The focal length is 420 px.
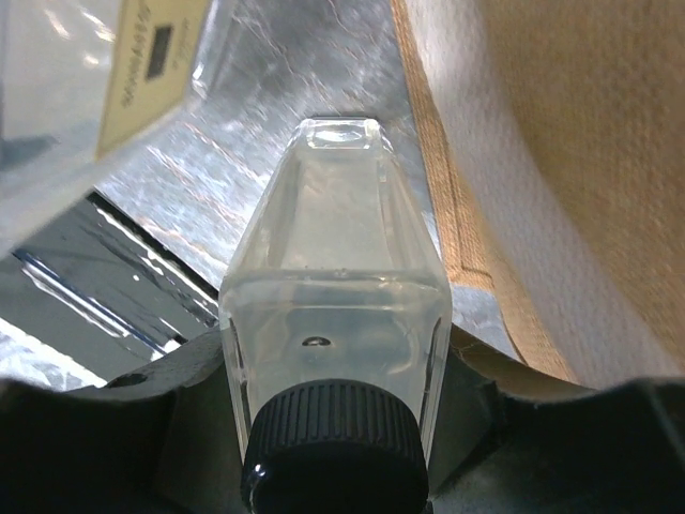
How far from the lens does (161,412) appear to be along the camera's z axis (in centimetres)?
5.1

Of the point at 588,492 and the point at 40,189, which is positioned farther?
the point at 40,189

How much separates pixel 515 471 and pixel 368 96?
19.1cm

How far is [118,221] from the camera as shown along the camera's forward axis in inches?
9.63

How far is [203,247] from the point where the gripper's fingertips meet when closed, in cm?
13.7

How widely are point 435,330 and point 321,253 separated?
3.0 centimetres

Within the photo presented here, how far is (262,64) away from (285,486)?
19.0 centimetres

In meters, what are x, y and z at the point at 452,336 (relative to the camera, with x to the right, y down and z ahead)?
(0.027, 0.019, 0.101)

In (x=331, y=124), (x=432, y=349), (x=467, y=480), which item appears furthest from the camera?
(x=331, y=124)

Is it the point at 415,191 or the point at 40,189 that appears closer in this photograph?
the point at 40,189

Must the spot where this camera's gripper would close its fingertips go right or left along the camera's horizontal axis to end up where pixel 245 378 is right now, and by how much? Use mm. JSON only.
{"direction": "left", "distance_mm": 19}

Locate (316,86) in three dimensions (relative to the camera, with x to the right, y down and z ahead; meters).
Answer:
(-0.013, -0.086, 0.209)

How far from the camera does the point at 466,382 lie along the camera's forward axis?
0.250ft

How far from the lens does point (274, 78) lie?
0.207 meters

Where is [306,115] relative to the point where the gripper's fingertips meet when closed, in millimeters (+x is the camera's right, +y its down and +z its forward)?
(-17, -91, 67)

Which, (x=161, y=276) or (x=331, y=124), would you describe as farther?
(x=161, y=276)

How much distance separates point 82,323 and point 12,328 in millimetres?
49

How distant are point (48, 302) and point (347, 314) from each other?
264mm

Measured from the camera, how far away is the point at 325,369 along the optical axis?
0.089 m

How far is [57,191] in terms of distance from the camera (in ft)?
0.302

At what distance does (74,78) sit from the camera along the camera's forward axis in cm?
8.0

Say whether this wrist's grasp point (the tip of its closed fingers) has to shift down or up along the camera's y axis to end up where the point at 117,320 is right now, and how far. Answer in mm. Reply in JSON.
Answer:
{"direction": "down", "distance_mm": 25}

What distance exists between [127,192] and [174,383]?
197 mm

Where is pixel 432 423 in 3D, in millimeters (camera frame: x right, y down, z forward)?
(20, 37, 92)

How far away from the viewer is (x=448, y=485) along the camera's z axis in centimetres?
8.0

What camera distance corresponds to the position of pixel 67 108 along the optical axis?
82mm

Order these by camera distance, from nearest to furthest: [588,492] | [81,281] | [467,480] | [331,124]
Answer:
[588,492]
[467,480]
[331,124]
[81,281]
